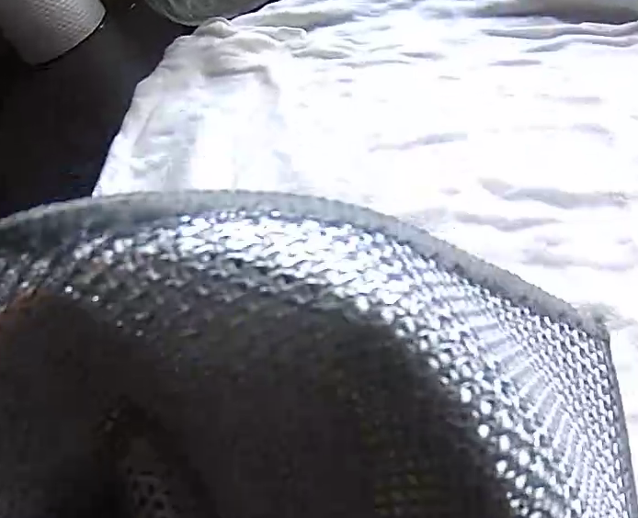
Operator: towel visible? (Y/N)
Robot: Y
Operator: Roughly how far is the surface at (429, 338) from the surface at (41, 175) in the actual scene? Tell me briefly.
Robot: Straight line: 30.0 cm.
